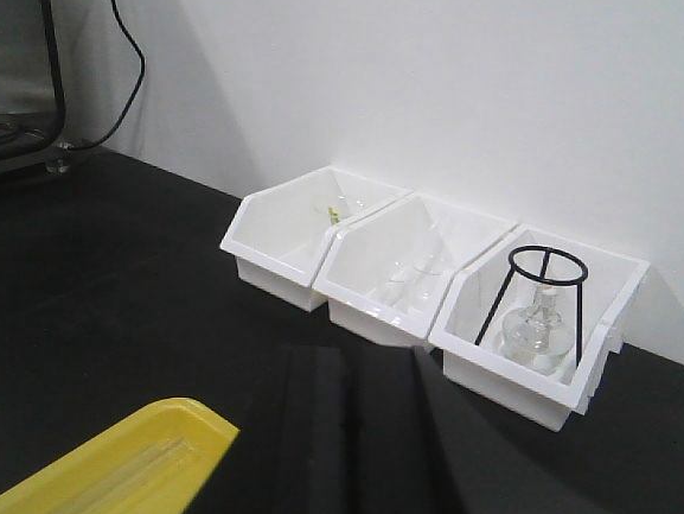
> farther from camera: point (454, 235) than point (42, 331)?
yep
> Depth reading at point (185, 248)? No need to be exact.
90 cm
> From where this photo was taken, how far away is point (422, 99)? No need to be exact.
80 cm
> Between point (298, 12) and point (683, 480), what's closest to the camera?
point (683, 480)
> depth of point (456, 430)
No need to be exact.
9 cm
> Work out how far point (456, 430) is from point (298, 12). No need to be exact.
88 cm
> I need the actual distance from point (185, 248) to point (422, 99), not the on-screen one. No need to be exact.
42 cm
